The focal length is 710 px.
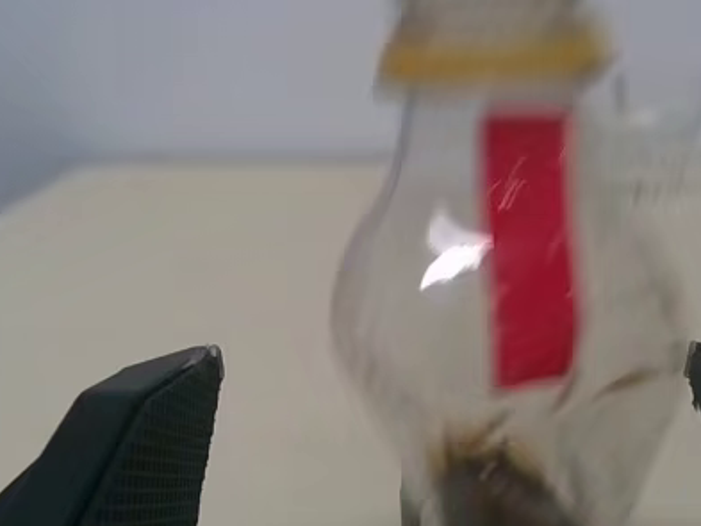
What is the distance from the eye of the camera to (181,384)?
0.285ft

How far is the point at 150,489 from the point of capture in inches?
2.92

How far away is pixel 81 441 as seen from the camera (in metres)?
0.07

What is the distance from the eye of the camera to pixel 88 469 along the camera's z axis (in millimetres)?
67
